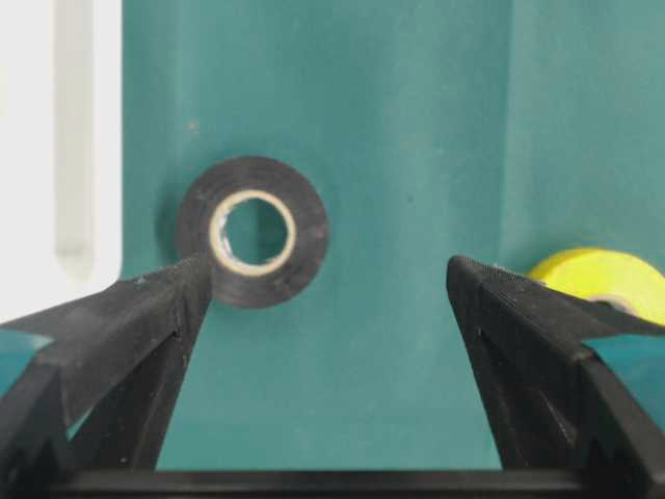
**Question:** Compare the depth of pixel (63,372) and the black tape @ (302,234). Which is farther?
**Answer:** The black tape @ (302,234).

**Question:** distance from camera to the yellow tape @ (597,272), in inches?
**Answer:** 11.4 in.

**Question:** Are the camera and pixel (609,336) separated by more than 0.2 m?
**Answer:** No.

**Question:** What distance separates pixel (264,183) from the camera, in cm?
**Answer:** 28.3 cm.

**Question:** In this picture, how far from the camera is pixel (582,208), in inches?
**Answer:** 12.0 in.

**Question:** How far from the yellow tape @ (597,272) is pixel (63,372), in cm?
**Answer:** 25.4 cm.

